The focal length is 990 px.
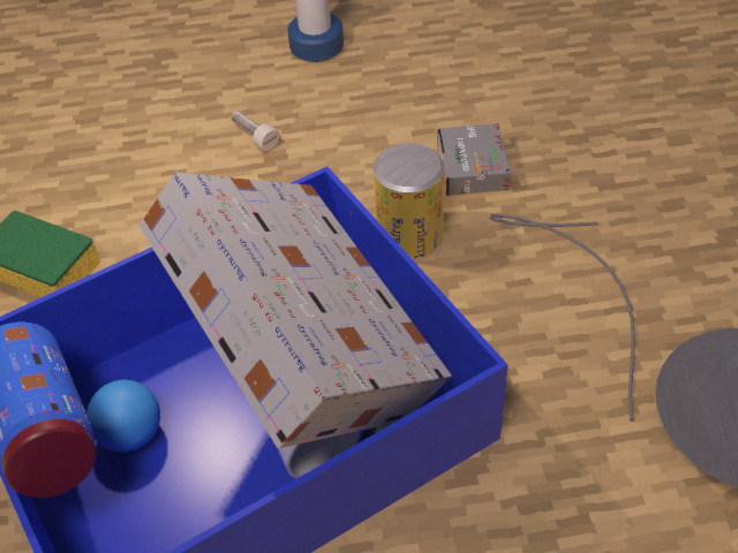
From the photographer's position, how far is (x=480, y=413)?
2.844ft

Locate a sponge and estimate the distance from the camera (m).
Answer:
(43,255), 1.056 m

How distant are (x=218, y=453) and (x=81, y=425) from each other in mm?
177

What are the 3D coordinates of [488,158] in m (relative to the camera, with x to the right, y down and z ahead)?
(0.138, -0.136, 1.137)

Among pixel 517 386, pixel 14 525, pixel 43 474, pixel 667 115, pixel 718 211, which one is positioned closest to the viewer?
pixel 43 474

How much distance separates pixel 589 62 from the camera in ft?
4.227

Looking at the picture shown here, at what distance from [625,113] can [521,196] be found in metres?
0.199

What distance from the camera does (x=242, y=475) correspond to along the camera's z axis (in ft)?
2.987

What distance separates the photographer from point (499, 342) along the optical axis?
100.0cm

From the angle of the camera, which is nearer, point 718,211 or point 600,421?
point 600,421

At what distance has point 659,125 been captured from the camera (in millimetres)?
1204

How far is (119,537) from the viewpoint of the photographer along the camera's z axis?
2.872 feet

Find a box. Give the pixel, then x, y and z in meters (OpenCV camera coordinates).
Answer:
(473, 159), at (0.120, -0.135, 1.137)

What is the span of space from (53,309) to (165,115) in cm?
41.3

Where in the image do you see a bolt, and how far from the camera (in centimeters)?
(258, 133), 118.5 centimeters

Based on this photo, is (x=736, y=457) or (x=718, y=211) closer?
(x=736, y=457)

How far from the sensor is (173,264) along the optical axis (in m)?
0.799

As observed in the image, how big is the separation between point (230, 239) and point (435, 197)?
0.305m

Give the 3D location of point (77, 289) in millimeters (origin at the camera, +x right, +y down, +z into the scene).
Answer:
(-271, 12, 919)

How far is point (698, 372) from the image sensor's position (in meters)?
0.956
